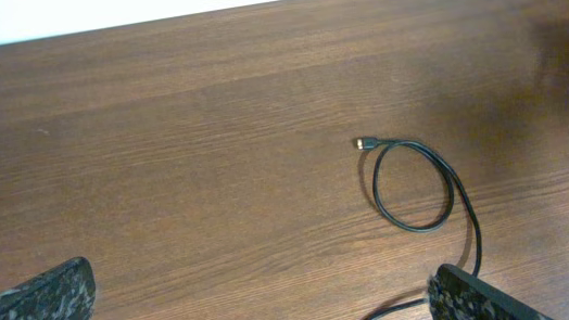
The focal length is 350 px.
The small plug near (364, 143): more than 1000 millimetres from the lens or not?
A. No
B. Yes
A

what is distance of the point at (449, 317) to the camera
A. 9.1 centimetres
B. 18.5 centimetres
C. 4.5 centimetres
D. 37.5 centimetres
A

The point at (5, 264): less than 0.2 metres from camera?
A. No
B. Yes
A

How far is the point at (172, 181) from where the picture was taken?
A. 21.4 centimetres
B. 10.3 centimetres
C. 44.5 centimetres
C

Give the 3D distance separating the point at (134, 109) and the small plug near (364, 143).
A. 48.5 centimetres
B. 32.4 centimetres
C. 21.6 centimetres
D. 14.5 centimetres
B

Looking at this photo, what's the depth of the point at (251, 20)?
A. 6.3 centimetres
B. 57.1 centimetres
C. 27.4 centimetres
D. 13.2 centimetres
B

